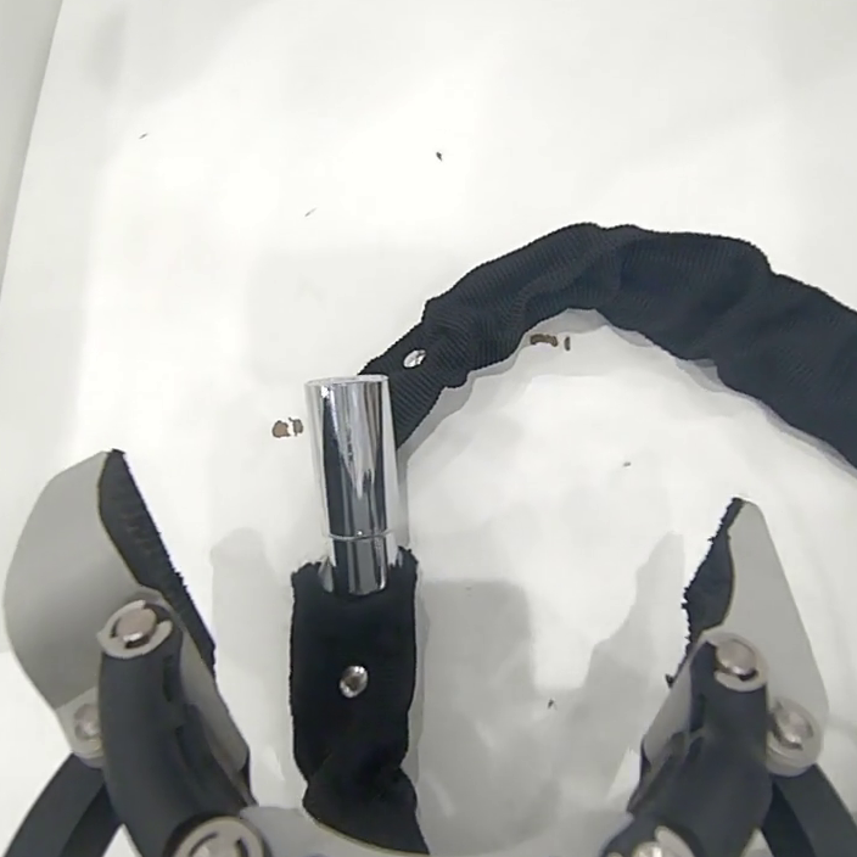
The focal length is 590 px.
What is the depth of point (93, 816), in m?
0.08
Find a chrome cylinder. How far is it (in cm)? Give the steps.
Pixel: (352, 443)
Endpoints: (347, 378), (366, 592)
Apparent size = √((366 - 347)² + (592 - 378)²) = 215 px
Physical size ≈ 4.8 cm
Depth = focal length × physical size / apparent size = 590 × 4.8 / 215 = 13.2 cm
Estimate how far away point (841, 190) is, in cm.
17.8
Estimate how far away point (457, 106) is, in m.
0.20
